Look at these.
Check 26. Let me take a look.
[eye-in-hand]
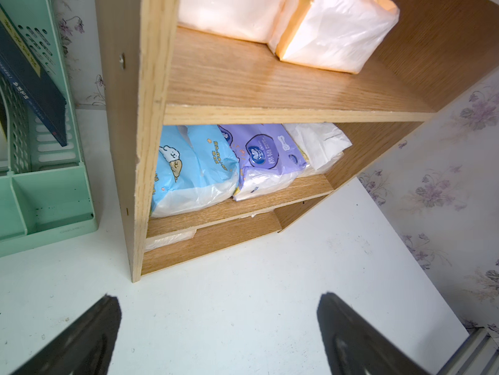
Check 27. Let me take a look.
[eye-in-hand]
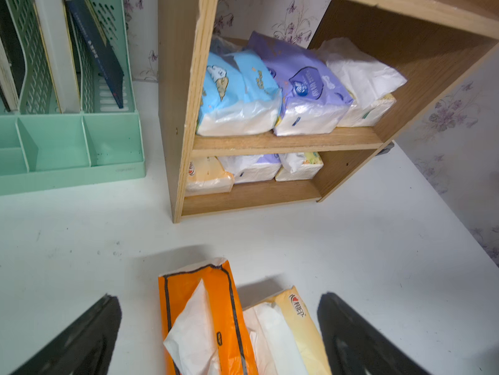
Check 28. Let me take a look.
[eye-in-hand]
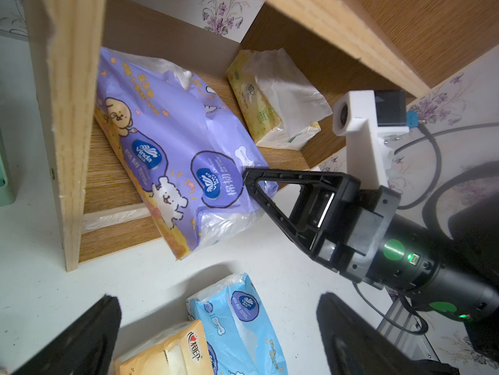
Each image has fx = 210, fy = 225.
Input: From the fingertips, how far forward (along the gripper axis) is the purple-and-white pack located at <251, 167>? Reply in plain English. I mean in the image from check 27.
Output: 28.2 cm more.
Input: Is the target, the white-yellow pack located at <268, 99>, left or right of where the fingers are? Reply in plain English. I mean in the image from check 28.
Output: I'd say right.
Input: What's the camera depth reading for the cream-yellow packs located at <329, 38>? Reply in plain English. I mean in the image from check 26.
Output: 15.1 cm or so.
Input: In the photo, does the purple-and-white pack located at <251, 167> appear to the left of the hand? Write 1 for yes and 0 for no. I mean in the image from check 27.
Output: 0
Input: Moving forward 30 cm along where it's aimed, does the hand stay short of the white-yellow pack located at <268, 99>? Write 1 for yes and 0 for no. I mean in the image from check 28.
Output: 0
